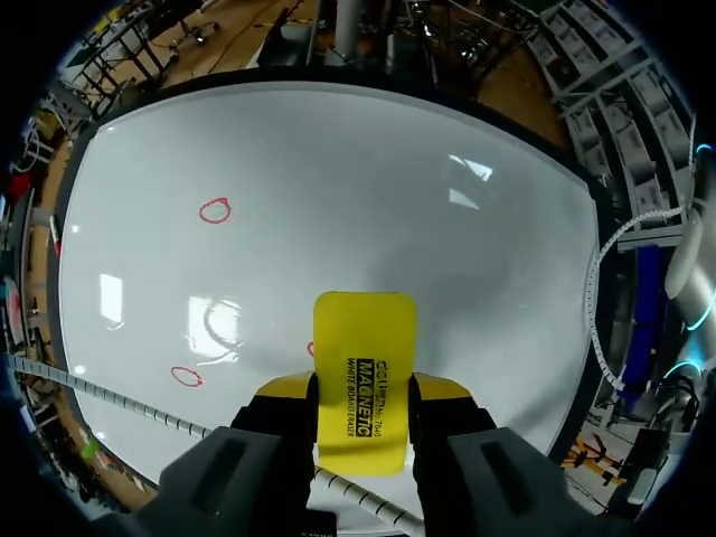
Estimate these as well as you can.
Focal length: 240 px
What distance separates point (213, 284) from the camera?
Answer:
It's about 6.8 inches away.
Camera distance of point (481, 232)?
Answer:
That's 7.9 inches.
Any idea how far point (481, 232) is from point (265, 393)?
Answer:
About 8.4 inches apart.
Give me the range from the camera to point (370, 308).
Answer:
4.2 inches or so.
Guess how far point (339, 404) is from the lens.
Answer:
Point (339, 404) sits about 4.0 inches away.
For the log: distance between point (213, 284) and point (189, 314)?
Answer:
It's about 1.6 inches.
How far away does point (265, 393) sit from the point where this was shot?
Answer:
It's about 3.3 inches away.
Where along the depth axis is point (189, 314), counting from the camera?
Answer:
6.6 inches from the camera.
